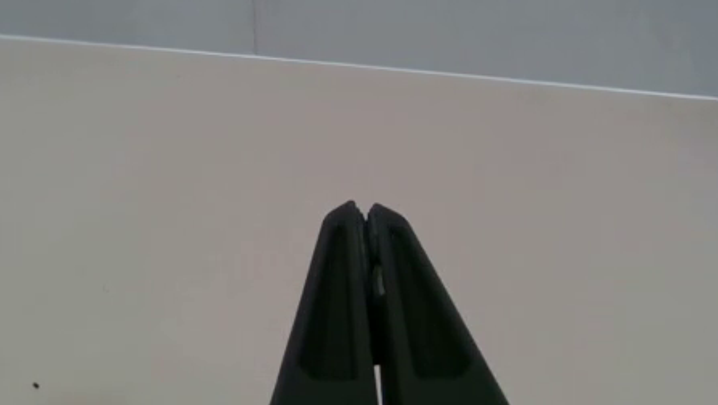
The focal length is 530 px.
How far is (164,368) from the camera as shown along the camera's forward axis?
13.14 inches

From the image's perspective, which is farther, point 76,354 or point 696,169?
point 696,169

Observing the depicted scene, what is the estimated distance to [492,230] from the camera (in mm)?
453

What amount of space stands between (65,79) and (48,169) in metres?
0.168

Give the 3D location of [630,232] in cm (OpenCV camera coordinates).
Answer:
(23.2, 2.6, 46.4)

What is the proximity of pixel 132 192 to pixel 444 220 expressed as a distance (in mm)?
274

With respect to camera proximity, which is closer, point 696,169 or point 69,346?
point 69,346

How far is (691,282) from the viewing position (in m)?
0.425

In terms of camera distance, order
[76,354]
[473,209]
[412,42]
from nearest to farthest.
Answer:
[76,354]
[473,209]
[412,42]

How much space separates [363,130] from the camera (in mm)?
553

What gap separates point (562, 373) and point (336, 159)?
10.72 inches

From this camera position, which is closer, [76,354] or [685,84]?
[76,354]

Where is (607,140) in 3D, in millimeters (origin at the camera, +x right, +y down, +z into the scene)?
(259, -64, 569)

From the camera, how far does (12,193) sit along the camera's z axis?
443 millimetres

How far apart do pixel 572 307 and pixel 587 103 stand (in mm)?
315

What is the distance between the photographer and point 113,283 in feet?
1.258

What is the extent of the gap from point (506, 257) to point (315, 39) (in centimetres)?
37.9

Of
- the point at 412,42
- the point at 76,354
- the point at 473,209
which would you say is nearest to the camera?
the point at 76,354

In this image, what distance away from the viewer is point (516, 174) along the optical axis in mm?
514

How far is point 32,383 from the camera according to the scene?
31.9cm

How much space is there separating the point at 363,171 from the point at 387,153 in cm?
3.9

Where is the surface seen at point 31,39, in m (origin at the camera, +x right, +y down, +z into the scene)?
(-0.421, -0.209, 0.661)

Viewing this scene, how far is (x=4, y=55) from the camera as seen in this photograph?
616 millimetres
